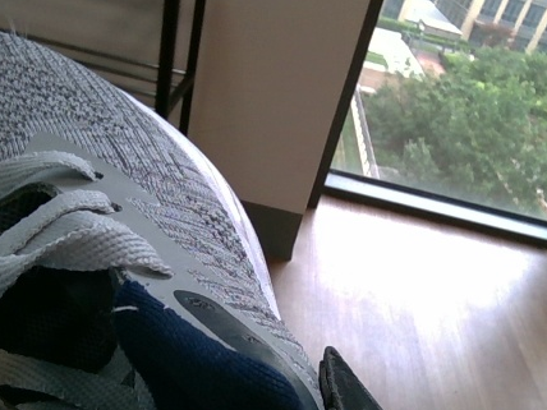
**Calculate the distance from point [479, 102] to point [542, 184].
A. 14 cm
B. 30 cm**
B.

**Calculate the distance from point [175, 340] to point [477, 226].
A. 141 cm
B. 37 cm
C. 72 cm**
A.

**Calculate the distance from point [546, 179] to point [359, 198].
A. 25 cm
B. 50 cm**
B.

